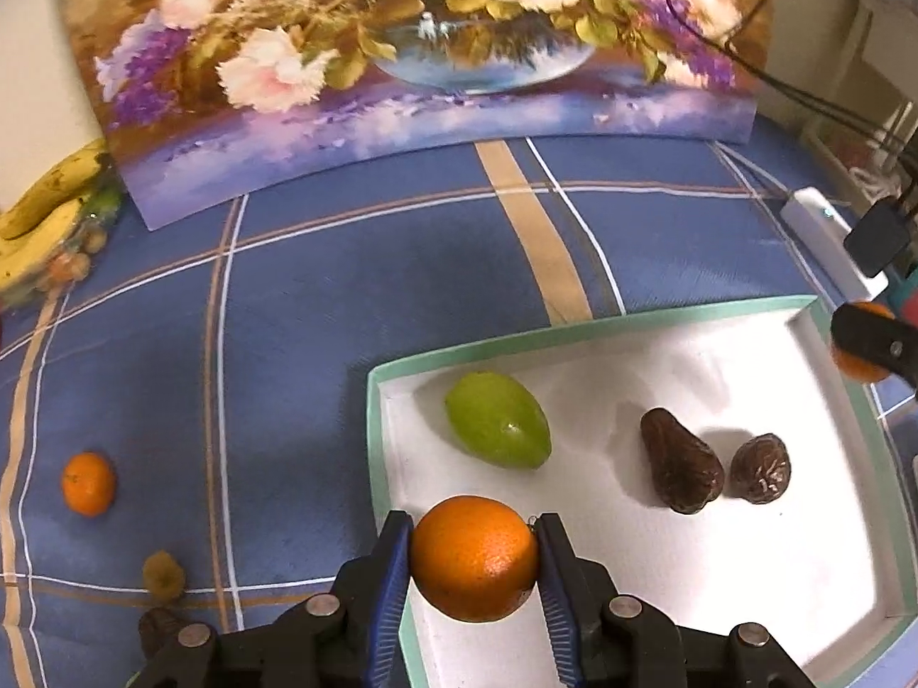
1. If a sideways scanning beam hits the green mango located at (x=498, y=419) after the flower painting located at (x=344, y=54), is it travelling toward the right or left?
Right
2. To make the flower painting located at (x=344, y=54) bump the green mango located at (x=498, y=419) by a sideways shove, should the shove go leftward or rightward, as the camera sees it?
Rightward
